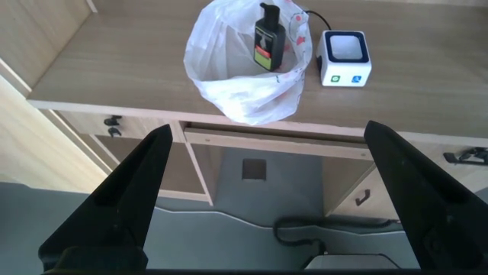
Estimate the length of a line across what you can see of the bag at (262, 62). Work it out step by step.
Real size ≈ 25.9 cm
Endpoints: (184, 62), (309, 62)
Apparent size = 309 − 184 = 125 px
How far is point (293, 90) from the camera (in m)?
0.50
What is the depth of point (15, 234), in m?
1.07
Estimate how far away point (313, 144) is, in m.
0.59
